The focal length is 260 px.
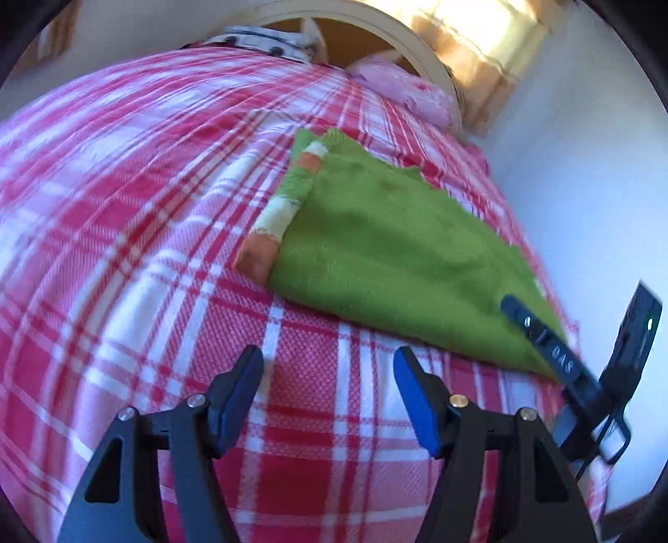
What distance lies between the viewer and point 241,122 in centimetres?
26.7

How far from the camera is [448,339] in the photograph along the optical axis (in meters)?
0.164

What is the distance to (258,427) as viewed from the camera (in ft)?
0.321

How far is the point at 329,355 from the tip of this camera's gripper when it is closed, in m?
0.002

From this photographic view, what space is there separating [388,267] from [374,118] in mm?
552

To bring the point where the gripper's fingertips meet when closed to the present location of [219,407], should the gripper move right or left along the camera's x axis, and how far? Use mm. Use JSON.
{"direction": "left", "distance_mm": 32}

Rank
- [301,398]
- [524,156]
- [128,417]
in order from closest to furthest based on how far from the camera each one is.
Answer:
[128,417], [301,398], [524,156]

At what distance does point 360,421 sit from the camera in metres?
0.114

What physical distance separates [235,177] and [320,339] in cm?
15.6

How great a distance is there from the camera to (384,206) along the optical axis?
8.59 inches

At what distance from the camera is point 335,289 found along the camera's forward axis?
143 mm

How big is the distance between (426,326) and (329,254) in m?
0.079

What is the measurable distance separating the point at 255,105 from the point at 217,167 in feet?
0.669

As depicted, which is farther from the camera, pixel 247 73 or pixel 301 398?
pixel 247 73

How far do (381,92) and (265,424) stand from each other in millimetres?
1351

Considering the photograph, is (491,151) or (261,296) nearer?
(261,296)

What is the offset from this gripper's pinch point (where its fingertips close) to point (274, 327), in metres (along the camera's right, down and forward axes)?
(-0.027, -0.013, 0.000)

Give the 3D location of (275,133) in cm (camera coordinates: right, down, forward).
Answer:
(-6.5, -19.0, 27.8)

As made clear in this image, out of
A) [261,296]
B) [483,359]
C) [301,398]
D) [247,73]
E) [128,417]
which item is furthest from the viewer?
[247,73]

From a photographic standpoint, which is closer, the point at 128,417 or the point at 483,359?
the point at 128,417

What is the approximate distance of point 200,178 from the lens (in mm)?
187

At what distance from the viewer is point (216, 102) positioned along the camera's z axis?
0.283 meters

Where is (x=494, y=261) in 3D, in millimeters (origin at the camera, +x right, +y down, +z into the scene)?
(206, -29, 264)

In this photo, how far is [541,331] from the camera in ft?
0.434

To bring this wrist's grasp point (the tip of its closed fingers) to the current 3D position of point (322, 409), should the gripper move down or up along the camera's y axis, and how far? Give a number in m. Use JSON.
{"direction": "down", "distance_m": 0.024}

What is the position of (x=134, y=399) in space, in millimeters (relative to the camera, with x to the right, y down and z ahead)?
(-85, 50, 81)

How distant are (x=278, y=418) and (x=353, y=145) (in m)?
0.306
